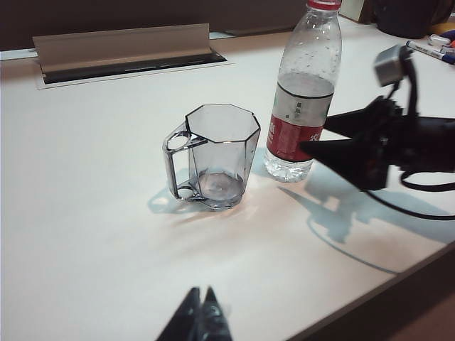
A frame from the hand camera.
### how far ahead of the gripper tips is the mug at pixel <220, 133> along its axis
~28.6 cm

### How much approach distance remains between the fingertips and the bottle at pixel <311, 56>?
~30.1 cm

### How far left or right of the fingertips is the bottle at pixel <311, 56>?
right by 9.0 cm

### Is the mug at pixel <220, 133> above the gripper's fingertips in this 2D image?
yes

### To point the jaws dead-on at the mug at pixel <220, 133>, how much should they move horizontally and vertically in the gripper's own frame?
left by 0.9 cm; down by 6.4 cm

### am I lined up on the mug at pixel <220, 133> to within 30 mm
no

